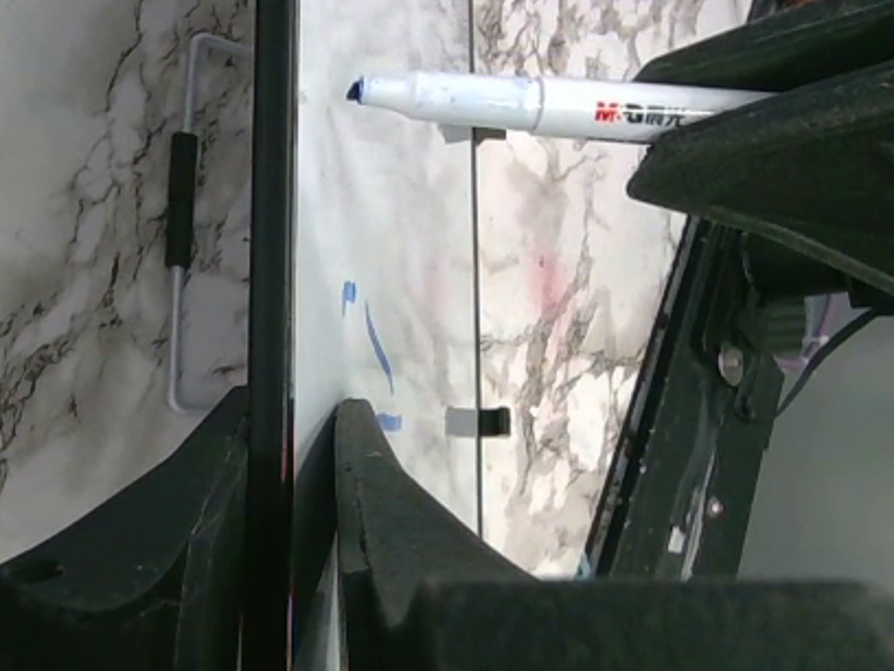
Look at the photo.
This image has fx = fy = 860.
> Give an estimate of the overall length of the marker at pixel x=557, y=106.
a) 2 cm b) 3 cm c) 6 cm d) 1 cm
c) 6 cm
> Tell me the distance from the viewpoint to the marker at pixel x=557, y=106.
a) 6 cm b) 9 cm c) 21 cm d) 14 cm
d) 14 cm
